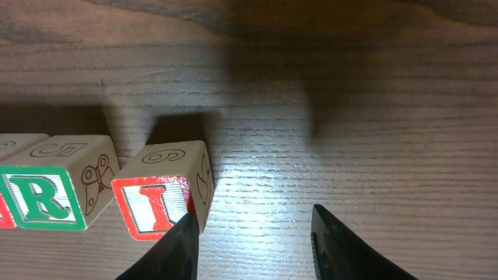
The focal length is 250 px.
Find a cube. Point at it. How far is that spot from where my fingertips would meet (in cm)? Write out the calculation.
Where the fingertips would meet: at (246, 231), depth ~ 9.5 cm
Cube: at (57, 175), depth ~ 9.1 cm
Forward = object depth - fingertip depth = 9.1 - 9.5 = -0.4 cm
Right of the fingertips ~ -6.9 cm
Down from the fingertips ~ -2.1 cm
Total distance = sqrt(forward**2 + right**2 + down**2) = sqrt((-0.4)**2 + (-6.9)**2 + (-2.1)**2) = 7.2 cm
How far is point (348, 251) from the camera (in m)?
0.063
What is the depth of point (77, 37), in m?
0.101
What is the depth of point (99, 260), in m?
0.150
